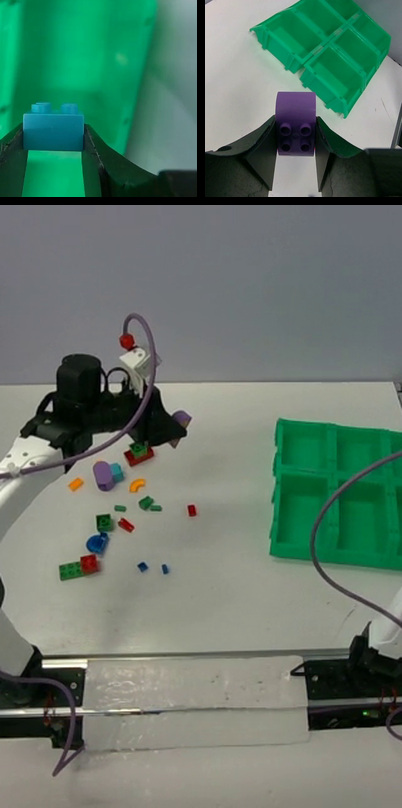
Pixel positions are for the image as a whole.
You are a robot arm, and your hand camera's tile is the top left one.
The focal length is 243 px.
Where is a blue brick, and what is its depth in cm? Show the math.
Location: (53, 128)
Endpoints: (22, 126), (83, 127)
Apparent span = sqrt((83 - 22)**2 + (127 - 126)**2) = 61 px
Actual span ~ 3.2 cm
Depth = focal length * actual span / apparent span = 243 * 3.2 / 61 = 12.7 cm
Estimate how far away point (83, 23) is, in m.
0.272
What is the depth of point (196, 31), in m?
0.185
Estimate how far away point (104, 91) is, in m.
0.278
